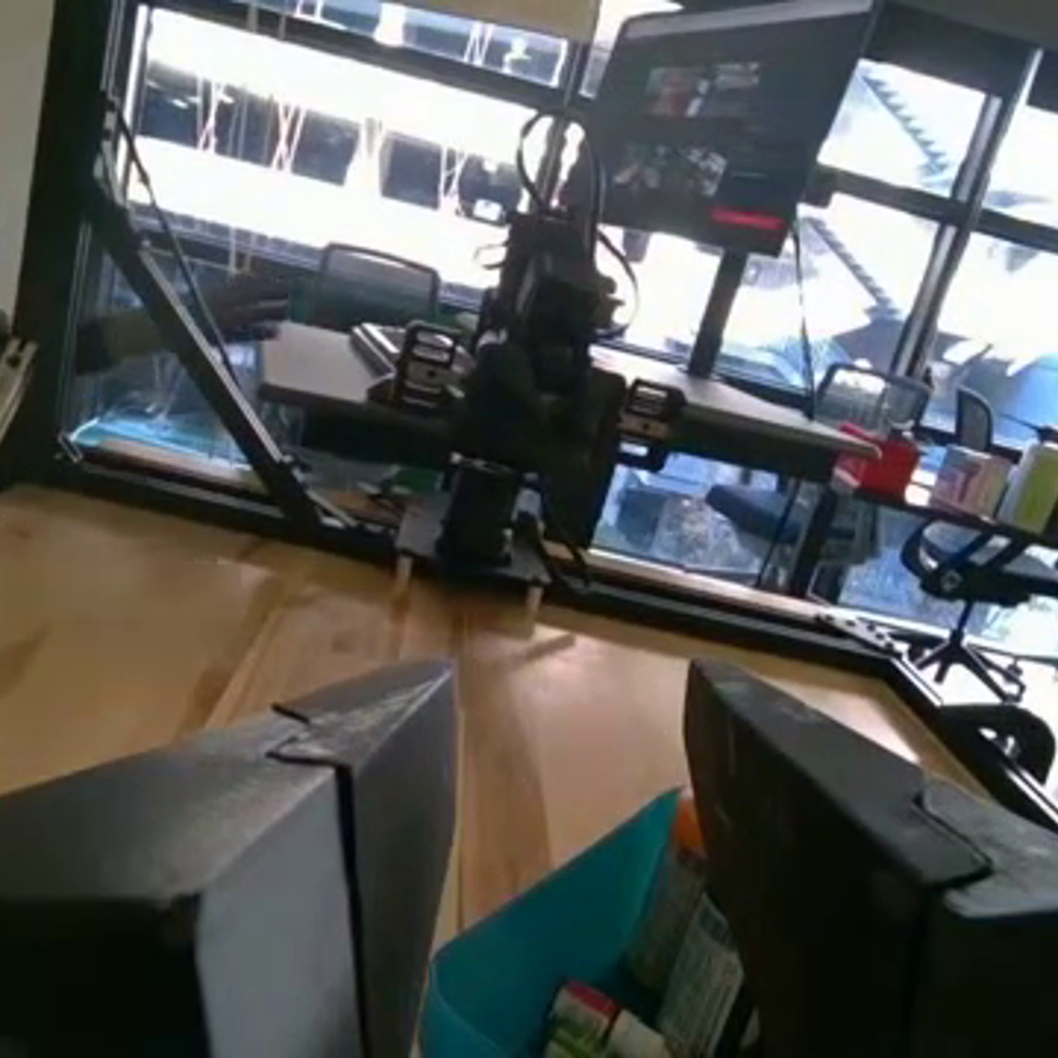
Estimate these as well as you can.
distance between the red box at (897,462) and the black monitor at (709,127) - 1.44 metres
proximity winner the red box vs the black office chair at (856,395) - the red box
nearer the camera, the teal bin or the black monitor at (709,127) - the teal bin
